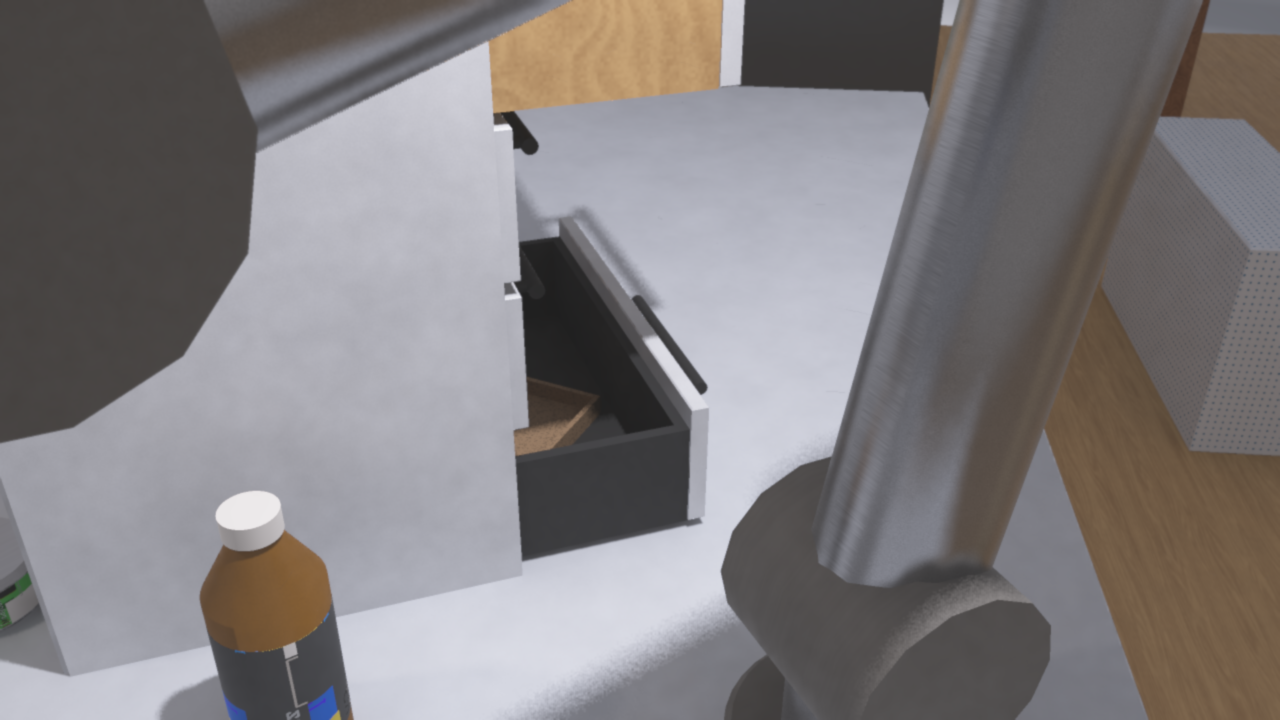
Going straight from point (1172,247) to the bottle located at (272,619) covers 227.9 cm.
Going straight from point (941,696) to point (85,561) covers 46.0 cm.
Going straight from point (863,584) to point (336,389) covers 30.7 cm.
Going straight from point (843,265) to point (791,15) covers 73.1 cm.
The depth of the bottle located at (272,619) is 55.7 cm.
